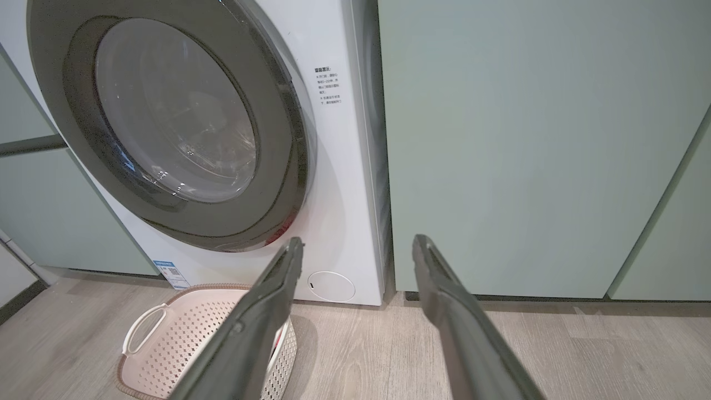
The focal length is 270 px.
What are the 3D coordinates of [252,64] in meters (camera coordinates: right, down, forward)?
(-0.127, -0.171, 0.335)

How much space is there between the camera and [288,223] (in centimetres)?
46.1

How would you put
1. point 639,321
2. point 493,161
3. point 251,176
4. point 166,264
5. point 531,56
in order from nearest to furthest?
point 531,56
point 493,161
point 251,176
point 639,321
point 166,264

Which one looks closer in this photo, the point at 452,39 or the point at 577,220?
the point at 452,39

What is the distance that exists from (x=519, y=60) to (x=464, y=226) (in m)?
0.26

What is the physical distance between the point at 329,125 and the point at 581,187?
385mm

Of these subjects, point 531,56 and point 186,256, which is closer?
point 531,56

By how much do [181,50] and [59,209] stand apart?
23.93 inches

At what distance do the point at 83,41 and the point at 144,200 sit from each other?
10.93 inches

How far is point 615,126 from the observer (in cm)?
34.2

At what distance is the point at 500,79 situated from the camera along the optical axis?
0.33m

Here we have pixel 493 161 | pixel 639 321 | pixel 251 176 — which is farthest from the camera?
pixel 639 321

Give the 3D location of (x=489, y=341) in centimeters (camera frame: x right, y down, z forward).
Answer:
(3.1, 3.2, 6.2)

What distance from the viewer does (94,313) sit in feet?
2.59

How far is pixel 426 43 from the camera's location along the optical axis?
32.3 centimetres

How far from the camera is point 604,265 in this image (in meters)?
0.47

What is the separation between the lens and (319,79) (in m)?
0.36

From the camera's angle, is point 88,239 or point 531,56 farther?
point 88,239

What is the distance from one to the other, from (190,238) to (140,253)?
0.28 m

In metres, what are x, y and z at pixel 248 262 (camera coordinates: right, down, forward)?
(-0.241, 0.140, 0.620)

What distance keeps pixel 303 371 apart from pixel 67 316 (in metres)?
0.81

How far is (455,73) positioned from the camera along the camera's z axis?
13.28 inches

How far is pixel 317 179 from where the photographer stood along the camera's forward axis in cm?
45.5
